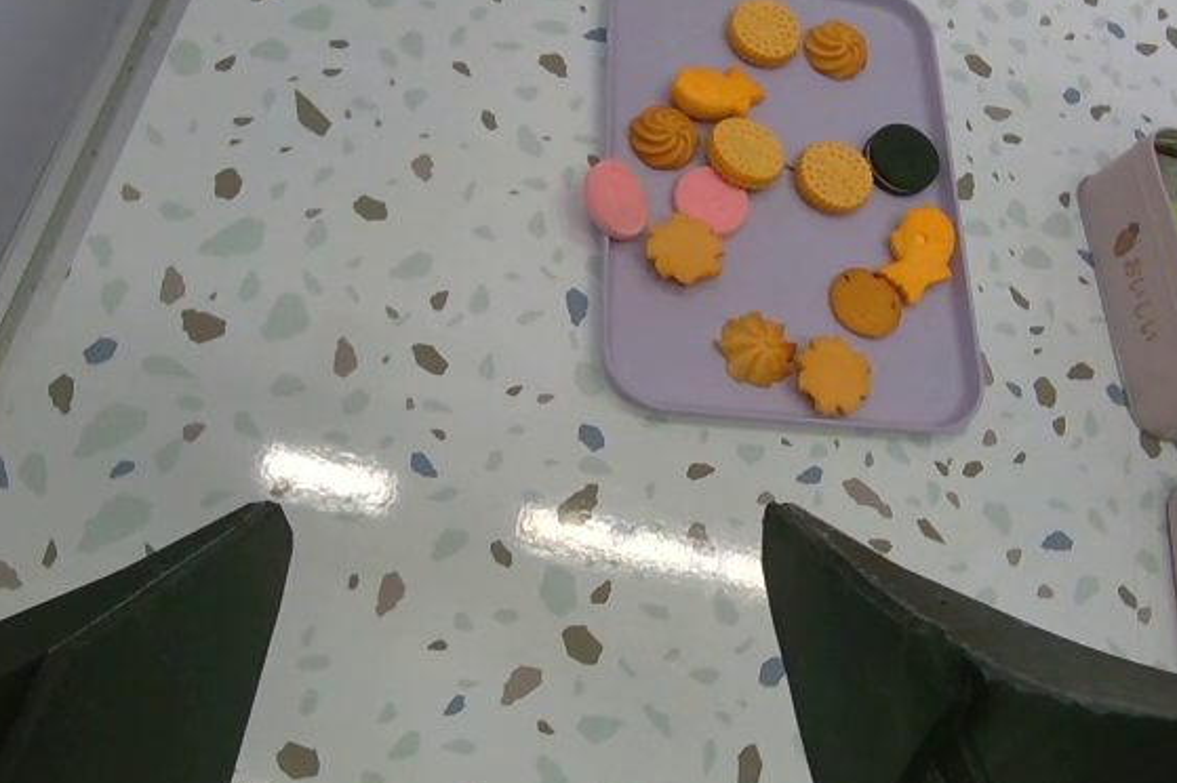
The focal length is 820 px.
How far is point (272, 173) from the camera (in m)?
0.439
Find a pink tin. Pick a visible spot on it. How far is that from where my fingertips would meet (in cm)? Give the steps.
Where the fingertips would meet: at (521, 519), depth ≈ 14.8 cm
Pink tin: at (1173, 386), depth ≈ 46.0 cm
Forward = object depth − fingertip depth = 46.0 − 14.8 = 31.2 cm
Right of the fingertips ≈ 35.2 cm
Down from the fingertips ≈ -2.3 cm
Straight-line distance = √(forward² + right² + down²) = √(31.2² + 35.2² + (-2.3)²) = 47.1 cm
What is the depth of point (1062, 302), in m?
0.505
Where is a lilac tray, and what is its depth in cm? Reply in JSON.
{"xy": [672, 3], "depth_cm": 52.4}
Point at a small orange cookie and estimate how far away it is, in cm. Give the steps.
Location: (687, 251)
Opposite edges: (648, 237), (720, 261)
Span in pixels = √((720 − 648)² + (261 − 237)²) = 76 px
Actual span ≈ 4.2 cm
Distance from the camera = focal length × actual span ÷ span in pixels = 820 × 4.2 ÷ 76 = 45.3 cm
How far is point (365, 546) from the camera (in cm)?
38.8
